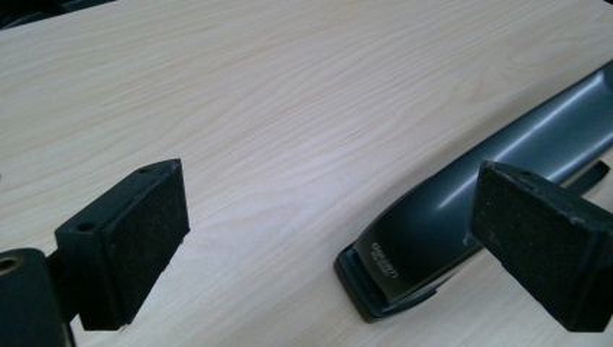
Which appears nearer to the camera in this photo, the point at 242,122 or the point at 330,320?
the point at 330,320

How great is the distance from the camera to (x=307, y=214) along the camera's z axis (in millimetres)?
234

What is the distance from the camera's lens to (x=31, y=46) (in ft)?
1.092

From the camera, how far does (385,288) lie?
0.173 meters

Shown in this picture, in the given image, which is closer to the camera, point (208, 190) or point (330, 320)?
point (330, 320)

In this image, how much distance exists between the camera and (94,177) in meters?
0.247

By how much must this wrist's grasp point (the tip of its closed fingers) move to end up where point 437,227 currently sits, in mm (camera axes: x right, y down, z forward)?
(58, 26, 51)

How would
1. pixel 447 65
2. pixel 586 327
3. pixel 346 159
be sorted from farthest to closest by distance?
pixel 447 65, pixel 346 159, pixel 586 327

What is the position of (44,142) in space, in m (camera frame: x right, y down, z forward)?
(-0.223, -0.027, 0.265)

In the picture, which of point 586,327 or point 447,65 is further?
point 447,65

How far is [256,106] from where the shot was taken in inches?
11.51

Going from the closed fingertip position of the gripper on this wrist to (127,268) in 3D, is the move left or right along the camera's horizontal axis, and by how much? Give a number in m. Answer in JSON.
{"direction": "left", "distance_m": 0.050}

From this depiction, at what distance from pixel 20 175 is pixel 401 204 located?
28.9cm

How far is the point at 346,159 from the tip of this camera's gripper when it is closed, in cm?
15.2

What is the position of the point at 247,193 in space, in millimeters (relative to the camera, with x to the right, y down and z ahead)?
(-45, 15, 243)

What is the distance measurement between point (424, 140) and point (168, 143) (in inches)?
8.69

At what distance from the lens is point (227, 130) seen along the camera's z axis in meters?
0.275

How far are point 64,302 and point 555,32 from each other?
1.630 ft

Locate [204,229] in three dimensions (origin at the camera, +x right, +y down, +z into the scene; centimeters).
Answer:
(-7.3, 4.0, 22.6)

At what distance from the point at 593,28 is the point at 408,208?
1.309 ft

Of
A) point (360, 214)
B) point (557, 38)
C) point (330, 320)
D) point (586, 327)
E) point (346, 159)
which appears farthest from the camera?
point (557, 38)

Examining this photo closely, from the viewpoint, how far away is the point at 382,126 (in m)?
0.282

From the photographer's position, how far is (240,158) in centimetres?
26.0

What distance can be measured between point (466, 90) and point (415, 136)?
87 millimetres

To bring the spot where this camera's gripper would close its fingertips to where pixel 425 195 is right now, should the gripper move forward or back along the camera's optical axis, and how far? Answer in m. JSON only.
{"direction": "forward", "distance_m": 0.058}

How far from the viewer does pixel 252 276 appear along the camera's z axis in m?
0.208

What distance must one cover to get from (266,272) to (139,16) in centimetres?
34.1
